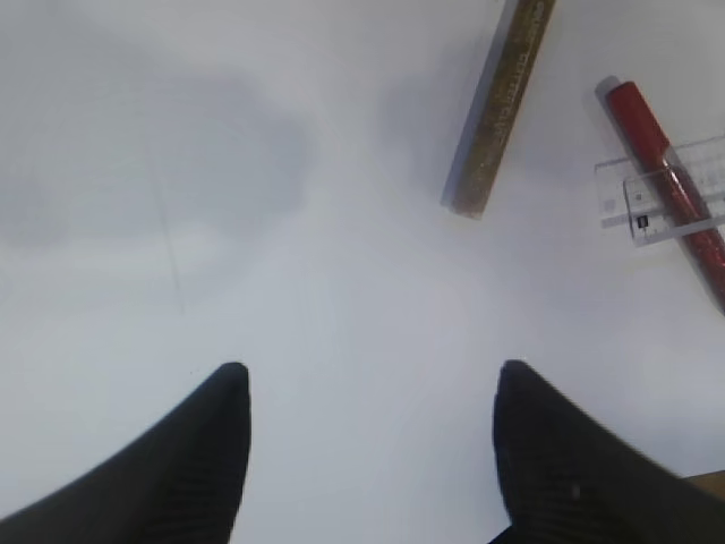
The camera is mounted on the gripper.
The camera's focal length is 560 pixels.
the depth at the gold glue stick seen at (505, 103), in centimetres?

23.0 cm.

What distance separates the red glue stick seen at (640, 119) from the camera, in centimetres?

23.9 cm.

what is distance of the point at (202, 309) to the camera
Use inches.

9.3 in.

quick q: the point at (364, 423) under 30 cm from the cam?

Yes.

